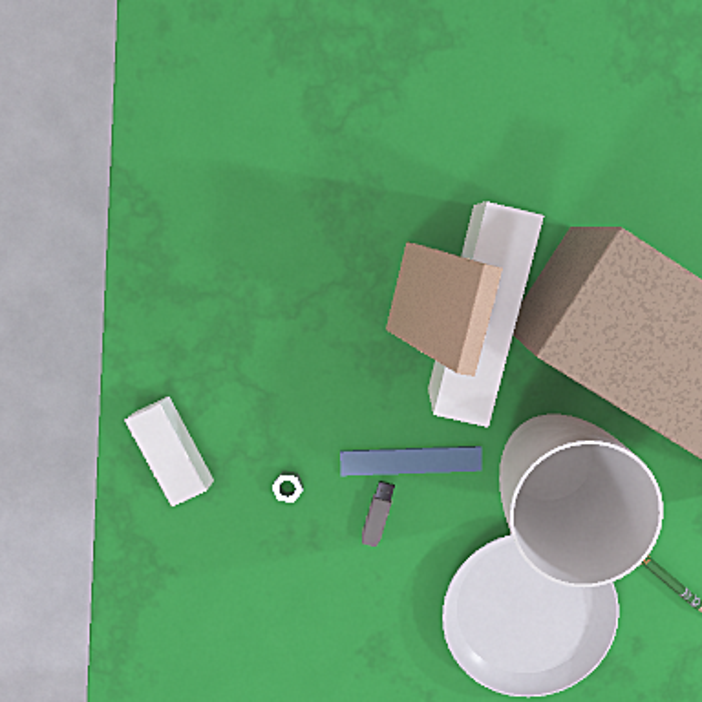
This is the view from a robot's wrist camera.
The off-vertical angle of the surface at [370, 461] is 88 degrees.
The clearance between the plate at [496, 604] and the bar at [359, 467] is 2 inches.
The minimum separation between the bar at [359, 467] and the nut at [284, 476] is 1 inch.
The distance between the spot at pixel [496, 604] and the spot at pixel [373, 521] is 4 inches.
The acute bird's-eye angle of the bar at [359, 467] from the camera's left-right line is 2 degrees.
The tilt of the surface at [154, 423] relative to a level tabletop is 1 degree.
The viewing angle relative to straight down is 10 degrees.
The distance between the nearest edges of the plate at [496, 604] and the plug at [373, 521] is 2 inches.
